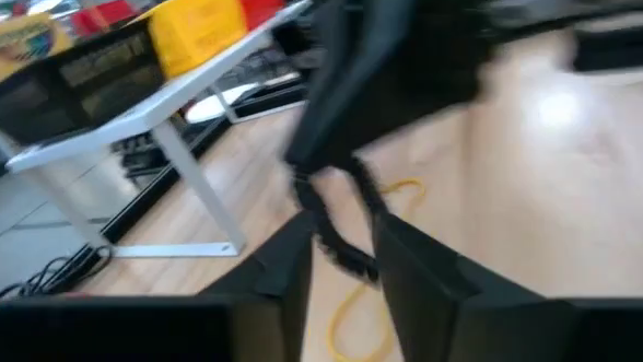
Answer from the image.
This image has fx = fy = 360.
the yellow bin at pixel 197,21 depth along approach from the fingertips: 25.1 centimeters.
the black bin at pixel 81,86 depth along approach from the fingertips: 15.6 centimeters.
the black bin at pixel 81,86 L/R of the gripper: Left.
